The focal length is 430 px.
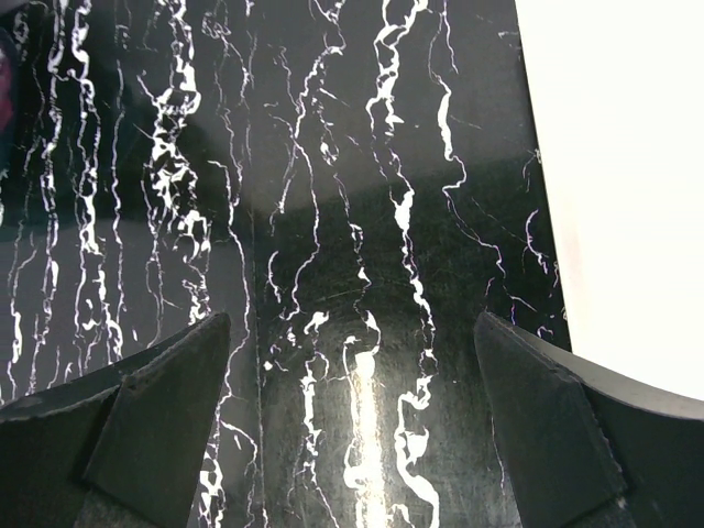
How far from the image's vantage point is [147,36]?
16.71 inches

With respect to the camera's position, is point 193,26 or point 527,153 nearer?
point 527,153

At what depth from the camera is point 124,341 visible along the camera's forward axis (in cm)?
38.9

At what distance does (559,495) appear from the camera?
0.293ft

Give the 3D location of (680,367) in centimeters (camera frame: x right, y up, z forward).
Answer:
(17.1, -5.2, 22.5)

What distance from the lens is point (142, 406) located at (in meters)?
0.089

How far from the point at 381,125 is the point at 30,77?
0.447 metres

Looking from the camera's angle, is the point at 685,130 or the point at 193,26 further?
the point at 193,26

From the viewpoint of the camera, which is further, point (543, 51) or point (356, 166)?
point (356, 166)

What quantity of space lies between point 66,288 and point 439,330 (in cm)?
37.3

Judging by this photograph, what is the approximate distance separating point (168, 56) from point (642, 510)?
0.477m

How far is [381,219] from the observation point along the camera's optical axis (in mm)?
309

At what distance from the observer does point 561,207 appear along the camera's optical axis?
0.245 meters

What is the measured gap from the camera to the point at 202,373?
12.3 cm

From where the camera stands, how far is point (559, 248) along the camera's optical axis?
24.3cm

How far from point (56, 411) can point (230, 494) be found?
0.306 metres

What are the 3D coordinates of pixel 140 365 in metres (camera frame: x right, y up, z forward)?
(-0.049, -0.022, 0.097)

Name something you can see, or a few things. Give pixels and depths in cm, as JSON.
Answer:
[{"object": "mat", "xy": [363, 363], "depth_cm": 30.1}]
